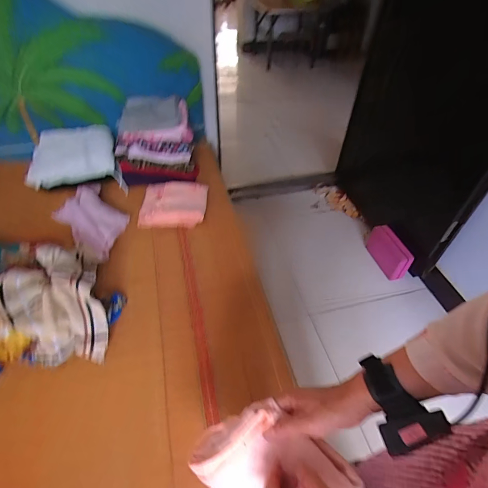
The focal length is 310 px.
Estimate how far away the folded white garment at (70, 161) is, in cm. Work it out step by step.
Edges: (27, 172), (115, 164)
True size: about 27.3 cm
Size in the image = sqrt((115 - 27)^2 + (172 - 164)^2) = 88 px
Depth = focal length * true size / size in the image = 310 * 27.3 / 88 = 96.2 cm
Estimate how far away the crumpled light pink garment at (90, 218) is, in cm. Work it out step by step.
Edges: (61, 206), (108, 258)
True size: about 19.3 cm
Size in the image = sqrt((108 - 61)^2 + (258 - 206)^2) = 70 px
Depth = focal length * true size / size in the image = 310 * 19.3 / 70 = 85.5 cm
